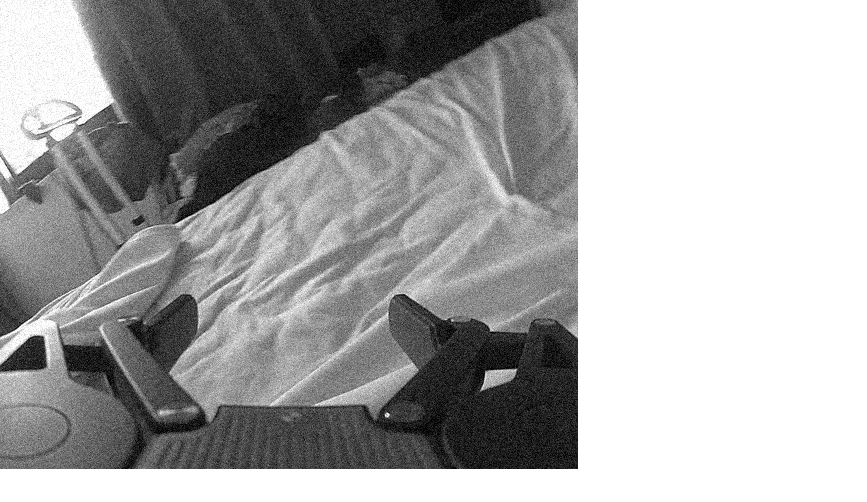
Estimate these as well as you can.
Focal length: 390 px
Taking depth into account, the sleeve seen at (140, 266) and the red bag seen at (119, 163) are 2.8 ft apart.
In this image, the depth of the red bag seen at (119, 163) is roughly 4.1 ft.
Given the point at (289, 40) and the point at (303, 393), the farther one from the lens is the point at (289, 40).
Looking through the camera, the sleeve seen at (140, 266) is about 1.8 ft away.
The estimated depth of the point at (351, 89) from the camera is 3.9 ft.
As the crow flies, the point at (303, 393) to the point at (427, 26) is 5.0 ft.
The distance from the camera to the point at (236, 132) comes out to 3.7 ft.
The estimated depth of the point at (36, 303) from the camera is 5.4 ft.
